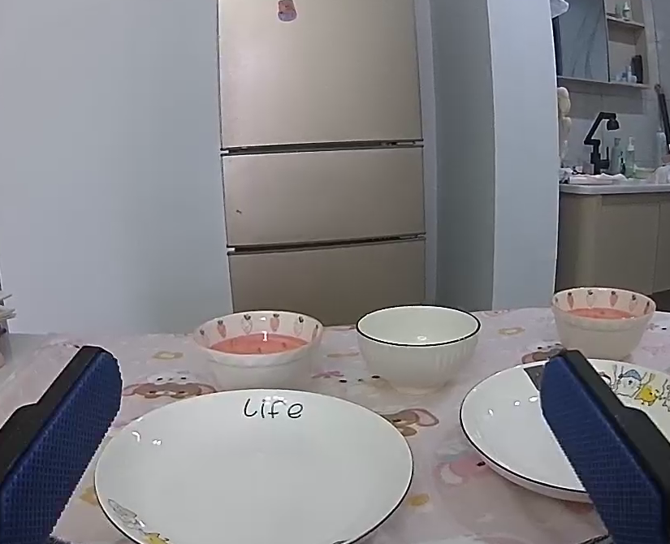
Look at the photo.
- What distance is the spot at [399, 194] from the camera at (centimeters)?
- Around 127.9 cm.
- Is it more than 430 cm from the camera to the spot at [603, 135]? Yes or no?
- no
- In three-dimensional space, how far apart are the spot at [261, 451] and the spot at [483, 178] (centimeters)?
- Roughly 129.6 cm.
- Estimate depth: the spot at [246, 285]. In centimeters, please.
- Looks like 126.2 cm.
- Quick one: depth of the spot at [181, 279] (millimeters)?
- It's 1745 mm away.
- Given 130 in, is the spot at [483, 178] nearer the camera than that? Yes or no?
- yes
